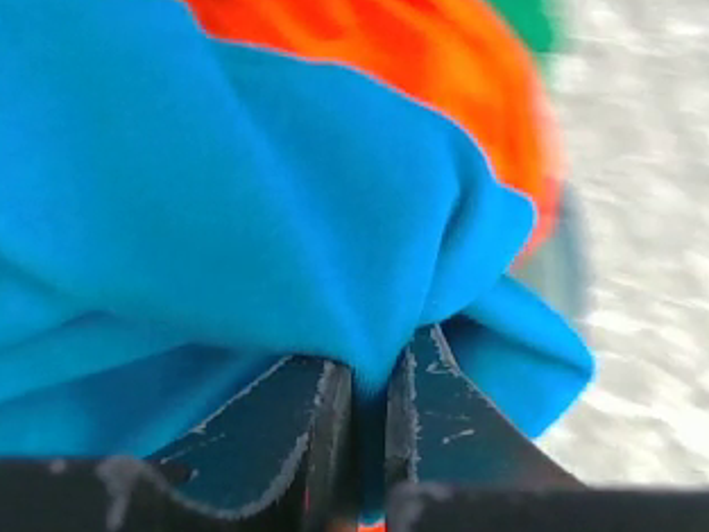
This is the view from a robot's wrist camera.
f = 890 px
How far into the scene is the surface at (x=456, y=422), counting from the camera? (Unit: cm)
Approximately 9.1cm

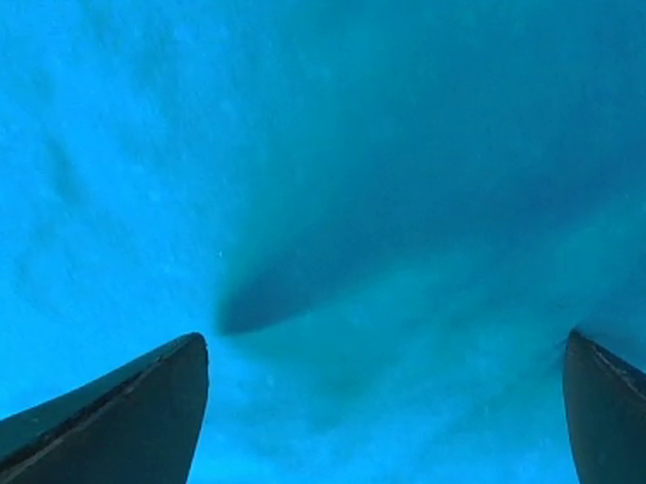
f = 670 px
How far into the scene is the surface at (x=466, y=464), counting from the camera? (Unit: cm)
Approximately 16.5cm

